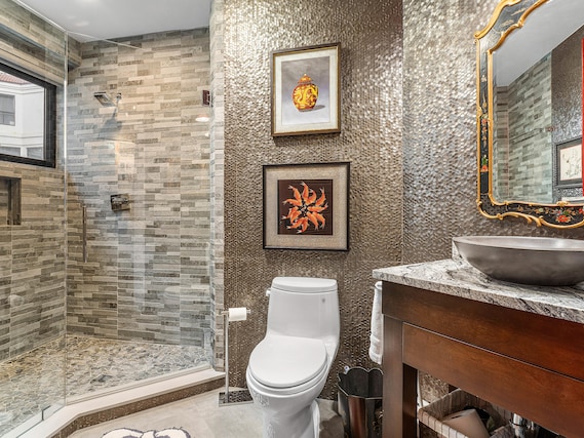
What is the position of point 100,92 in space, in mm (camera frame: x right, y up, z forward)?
(-1696, 1113, 2742)

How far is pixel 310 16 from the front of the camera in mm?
2057

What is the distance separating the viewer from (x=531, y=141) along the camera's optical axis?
1.35m

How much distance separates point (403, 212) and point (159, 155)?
205cm

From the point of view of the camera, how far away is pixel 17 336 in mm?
2131

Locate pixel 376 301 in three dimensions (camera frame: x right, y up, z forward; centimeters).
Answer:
(42, -41, 162)

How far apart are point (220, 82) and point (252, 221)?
38.6 inches

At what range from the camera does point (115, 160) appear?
2.72 m

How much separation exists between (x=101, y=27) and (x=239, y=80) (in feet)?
5.07

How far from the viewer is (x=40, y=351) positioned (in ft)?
7.05

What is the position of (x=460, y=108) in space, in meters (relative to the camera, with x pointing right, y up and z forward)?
(0.80, 0.53, 1.56)

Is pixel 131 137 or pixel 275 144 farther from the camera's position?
pixel 131 137

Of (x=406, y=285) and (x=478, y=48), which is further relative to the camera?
(x=478, y=48)

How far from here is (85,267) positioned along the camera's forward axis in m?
2.71

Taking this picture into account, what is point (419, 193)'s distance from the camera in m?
1.74

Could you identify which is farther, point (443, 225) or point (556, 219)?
point (443, 225)

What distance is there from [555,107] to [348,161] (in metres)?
1.00

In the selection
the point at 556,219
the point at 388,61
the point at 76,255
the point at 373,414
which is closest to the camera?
the point at 556,219

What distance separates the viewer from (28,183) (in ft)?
7.64

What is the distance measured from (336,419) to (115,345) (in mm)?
1918

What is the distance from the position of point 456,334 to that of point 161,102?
2.76 metres

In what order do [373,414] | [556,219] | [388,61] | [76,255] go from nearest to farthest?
[556,219] < [373,414] < [388,61] < [76,255]

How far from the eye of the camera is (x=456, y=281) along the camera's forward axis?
3.21 ft
